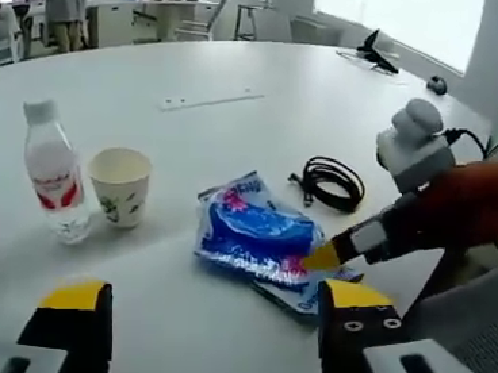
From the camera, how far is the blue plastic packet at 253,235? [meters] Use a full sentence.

The camera sees the blue plastic packet at 253,235 at a depth of 0.306 m.

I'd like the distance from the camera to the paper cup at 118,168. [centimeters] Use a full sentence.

The z-distance from the camera to the paper cup at 118,168 is 32.2 cm.

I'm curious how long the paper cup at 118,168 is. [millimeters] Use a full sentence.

End to end, the paper cup at 118,168 spans about 91 mm.

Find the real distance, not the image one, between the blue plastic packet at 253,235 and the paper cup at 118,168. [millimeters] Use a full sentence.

Measured point to point, the blue plastic packet at 253,235 and the paper cup at 118,168 are 173 mm apart.

